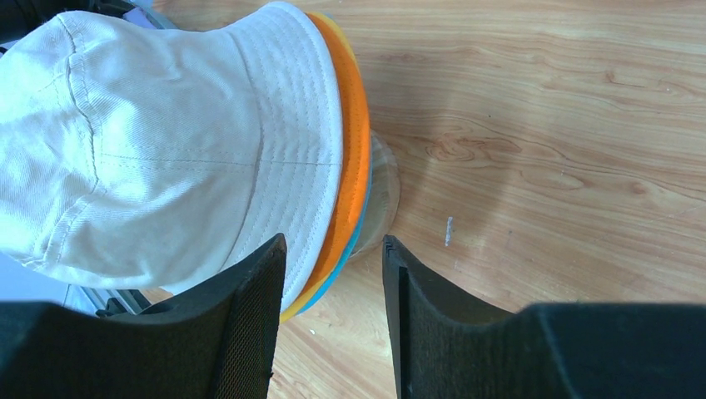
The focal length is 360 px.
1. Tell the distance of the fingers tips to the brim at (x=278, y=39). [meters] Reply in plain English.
The brim at (x=278, y=39) lies roughly 0.136 m from the fingertips.
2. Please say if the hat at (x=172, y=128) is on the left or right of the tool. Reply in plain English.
From the hand's current position, the hat at (x=172, y=128) is to the left.
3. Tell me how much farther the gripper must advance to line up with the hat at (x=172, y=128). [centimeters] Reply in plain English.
The fingertips would draw even with the hat at (x=172, y=128) after a forward move of 5.2 cm.
